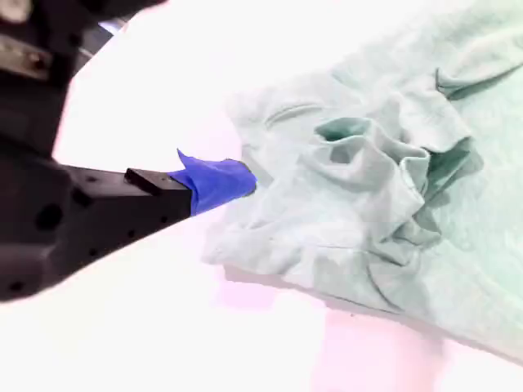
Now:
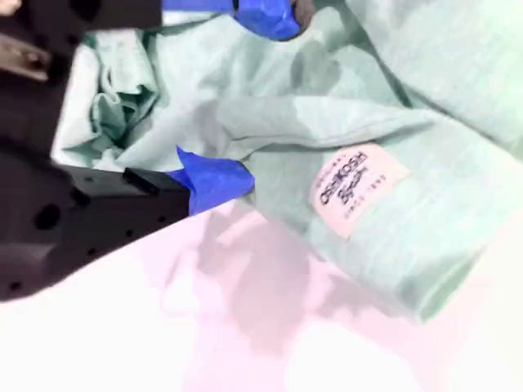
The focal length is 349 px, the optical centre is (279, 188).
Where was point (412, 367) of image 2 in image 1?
out of view
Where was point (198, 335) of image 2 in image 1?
out of view
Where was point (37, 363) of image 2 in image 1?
out of view
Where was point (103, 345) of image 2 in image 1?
out of view
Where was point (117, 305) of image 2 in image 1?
out of view
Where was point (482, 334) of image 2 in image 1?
out of view
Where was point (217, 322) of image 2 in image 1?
out of view
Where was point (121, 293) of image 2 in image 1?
out of view
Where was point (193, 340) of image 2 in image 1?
out of view
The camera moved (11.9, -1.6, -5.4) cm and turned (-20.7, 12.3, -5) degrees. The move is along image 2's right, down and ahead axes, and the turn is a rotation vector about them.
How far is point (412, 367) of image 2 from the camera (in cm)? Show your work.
Match in image 1: out of view, so can't triangulate
Depth ≈ 11.3 cm
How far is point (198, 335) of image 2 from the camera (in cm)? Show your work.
Match in image 1: out of view, so can't triangulate
Depth ≈ 16.0 cm
